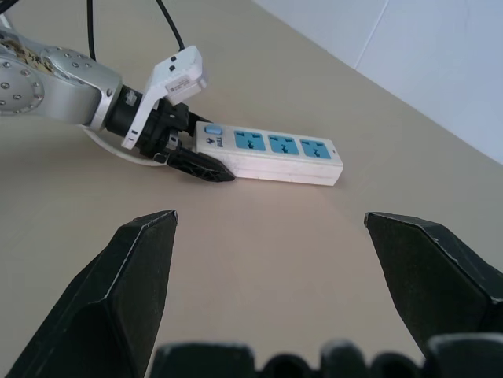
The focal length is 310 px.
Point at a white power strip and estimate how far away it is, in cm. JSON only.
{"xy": [252, 153], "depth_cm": 34.2}
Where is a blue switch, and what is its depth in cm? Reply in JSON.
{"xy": [212, 129], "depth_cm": 34.9}
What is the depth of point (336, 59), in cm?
68.1
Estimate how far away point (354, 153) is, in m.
0.448
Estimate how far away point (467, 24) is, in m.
0.497
